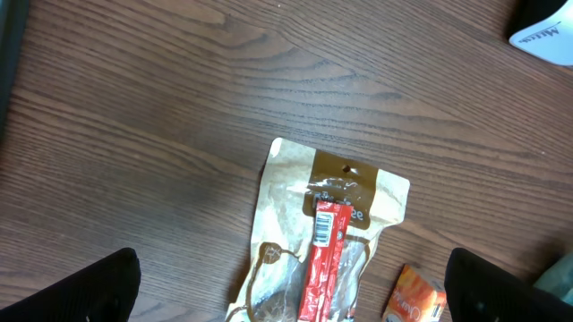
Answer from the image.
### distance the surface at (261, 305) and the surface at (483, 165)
~28.4 cm

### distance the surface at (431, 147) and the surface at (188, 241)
~27.0 cm

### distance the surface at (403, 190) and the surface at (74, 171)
~31.8 cm

